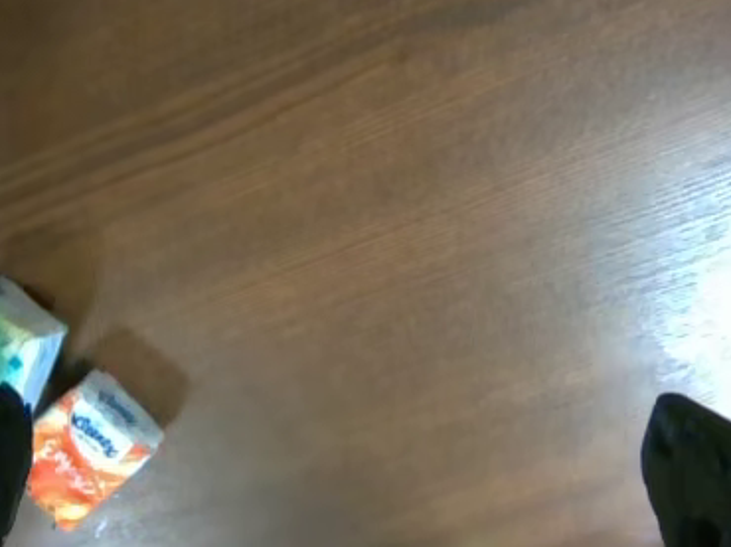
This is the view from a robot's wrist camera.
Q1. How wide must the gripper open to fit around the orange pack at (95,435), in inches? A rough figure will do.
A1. That'd be about 3 in.

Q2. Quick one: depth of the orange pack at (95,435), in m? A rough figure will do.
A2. It's roughly 0.33 m from the lens.

